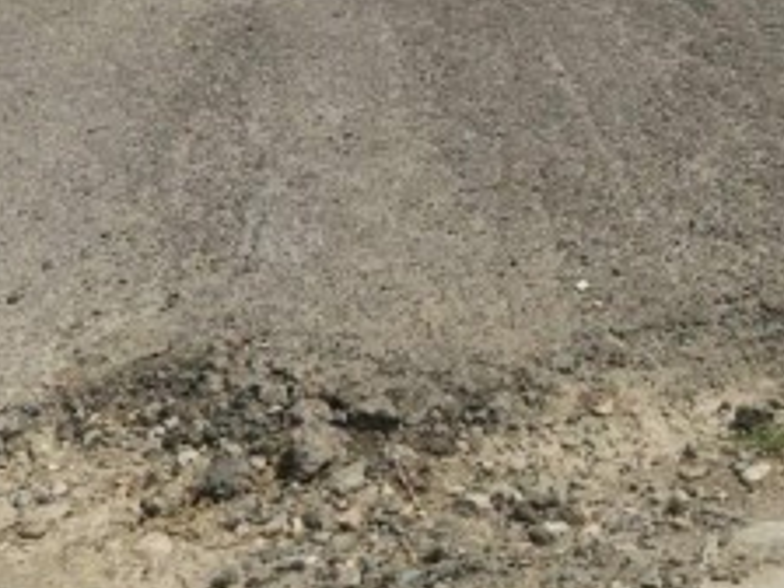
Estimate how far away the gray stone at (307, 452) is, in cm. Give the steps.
Edges: (281, 452), (342, 452)
Physical size ≈ 10.5 cm
Size in pixels = 342 - 281 = 61 px
Focal length ≈ 1630 px
Depth = focal length × physical size / size in pixels = 1630 × 10.5 / 61 = 280.6 cm
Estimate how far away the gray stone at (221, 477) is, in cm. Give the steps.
Edges: (194, 481), (250, 481)
Physical size ≈ 9.5 cm
Size in pixels = 250 - 194 = 56 px
Depth = focal length × physical size / size in pixels = 1630 × 9.5 / 56 = 276.5 cm
